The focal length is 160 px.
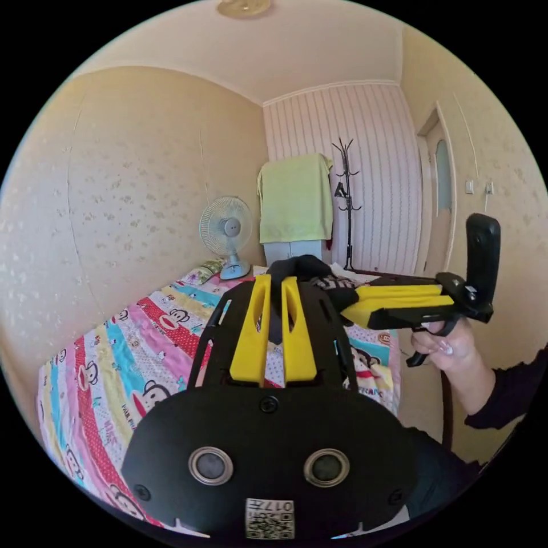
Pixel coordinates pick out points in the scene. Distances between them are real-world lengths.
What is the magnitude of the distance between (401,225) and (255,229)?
2055mm

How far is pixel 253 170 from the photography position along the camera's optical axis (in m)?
1.962

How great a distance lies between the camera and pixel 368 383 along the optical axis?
1.329ft

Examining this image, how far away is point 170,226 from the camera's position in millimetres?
1238

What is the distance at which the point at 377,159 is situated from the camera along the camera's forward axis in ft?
4.918

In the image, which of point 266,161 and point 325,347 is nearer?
point 325,347

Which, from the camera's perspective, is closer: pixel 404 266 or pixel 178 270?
pixel 178 270

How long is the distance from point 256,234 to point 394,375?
2.198m

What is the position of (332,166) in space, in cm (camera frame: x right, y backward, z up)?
(77.4, -177.0, 152.2)

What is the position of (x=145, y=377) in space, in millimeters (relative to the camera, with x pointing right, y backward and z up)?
(-548, -473, -412)

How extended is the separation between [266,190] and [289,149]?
776 millimetres

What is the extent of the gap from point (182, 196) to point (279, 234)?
4.296ft

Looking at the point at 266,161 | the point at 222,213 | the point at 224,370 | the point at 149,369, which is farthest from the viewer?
the point at 266,161

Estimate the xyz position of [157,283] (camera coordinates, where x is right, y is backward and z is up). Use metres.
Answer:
(-1.052, -1.225, -0.031)

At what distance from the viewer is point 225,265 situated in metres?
1.476

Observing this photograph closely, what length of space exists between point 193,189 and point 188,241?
53.1 cm

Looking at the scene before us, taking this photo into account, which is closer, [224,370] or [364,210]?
[224,370]

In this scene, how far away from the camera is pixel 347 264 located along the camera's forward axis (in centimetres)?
207.1

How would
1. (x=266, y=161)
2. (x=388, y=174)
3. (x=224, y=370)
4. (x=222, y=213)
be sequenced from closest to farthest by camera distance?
(x=224, y=370) < (x=222, y=213) < (x=388, y=174) < (x=266, y=161)

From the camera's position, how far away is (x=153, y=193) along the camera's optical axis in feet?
3.364

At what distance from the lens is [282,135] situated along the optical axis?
1.878 m

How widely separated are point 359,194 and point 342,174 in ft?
1.217

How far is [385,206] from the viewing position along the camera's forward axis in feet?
5.675
